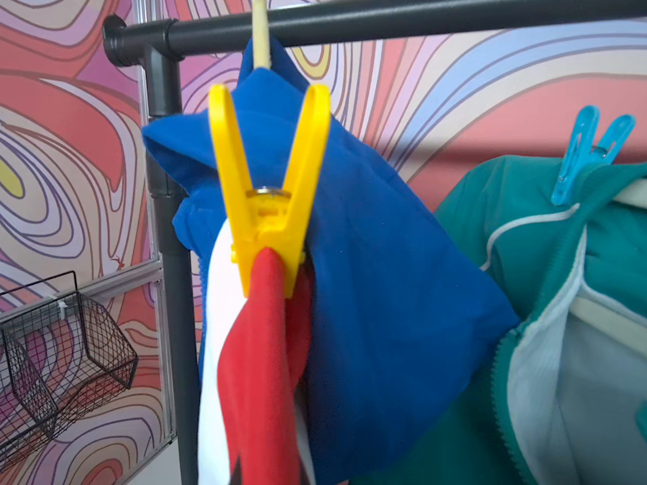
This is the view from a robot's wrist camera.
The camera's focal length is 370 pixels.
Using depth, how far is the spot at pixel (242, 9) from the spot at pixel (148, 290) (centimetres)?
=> 49.9cm.
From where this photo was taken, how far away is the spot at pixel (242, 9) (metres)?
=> 0.549m.
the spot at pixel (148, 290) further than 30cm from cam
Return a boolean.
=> True
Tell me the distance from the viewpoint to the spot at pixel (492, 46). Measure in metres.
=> 0.444m.
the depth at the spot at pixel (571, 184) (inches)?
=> 8.7in.
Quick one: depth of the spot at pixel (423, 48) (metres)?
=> 0.471m.
